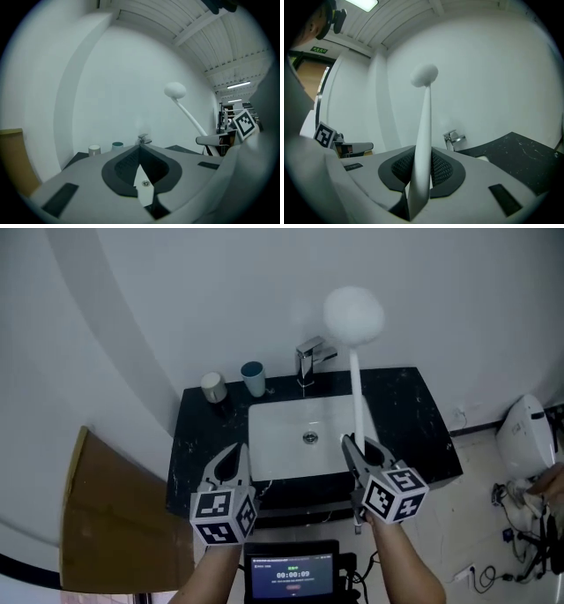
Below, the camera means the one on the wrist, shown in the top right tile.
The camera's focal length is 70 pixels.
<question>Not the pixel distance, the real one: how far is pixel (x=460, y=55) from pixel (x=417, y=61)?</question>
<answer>~49.6 cm</answer>
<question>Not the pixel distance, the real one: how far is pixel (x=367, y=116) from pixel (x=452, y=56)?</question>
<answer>~133.0 cm</answer>
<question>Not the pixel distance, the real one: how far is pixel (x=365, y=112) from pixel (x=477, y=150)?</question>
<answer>~145.5 cm</answer>
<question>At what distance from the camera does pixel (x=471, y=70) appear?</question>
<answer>~44.9 cm</answer>
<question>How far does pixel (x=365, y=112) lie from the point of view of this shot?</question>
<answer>~86.0 cm</answer>
